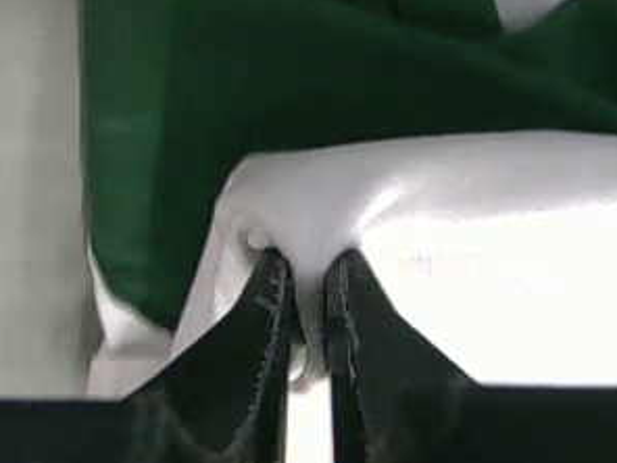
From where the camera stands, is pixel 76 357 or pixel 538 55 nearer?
pixel 538 55

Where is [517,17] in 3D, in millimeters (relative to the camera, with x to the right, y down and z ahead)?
(54, -55, 205)

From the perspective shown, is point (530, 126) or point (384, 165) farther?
point (530, 126)

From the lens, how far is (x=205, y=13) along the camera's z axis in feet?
0.549

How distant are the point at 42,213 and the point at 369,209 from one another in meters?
0.098

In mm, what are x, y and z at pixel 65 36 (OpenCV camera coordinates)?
(-53, -43, 177)

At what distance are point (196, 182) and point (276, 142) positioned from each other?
0.021 meters

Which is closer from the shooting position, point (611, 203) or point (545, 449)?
point (545, 449)

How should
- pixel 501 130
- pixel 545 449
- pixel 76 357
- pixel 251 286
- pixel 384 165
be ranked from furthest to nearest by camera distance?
1. pixel 76 357
2. pixel 501 130
3. pixel 384 165
4. pixel 251 286
5. pixel 545 449

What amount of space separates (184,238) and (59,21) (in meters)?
0.059

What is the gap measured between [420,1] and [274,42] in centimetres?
3.7

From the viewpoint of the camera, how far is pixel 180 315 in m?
0.214

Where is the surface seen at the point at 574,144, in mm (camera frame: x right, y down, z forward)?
(60, -19, 181)

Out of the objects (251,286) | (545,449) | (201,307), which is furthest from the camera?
(201,307)

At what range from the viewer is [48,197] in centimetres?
20.6

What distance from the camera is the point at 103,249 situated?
0.202m

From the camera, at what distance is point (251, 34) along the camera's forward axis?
6.76 inches

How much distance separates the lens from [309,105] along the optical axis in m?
0.185

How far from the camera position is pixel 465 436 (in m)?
0.033

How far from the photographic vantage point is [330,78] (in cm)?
18.2

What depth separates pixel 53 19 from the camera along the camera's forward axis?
6.83 inches

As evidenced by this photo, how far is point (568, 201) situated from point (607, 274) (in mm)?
33

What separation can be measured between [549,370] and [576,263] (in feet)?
0.132
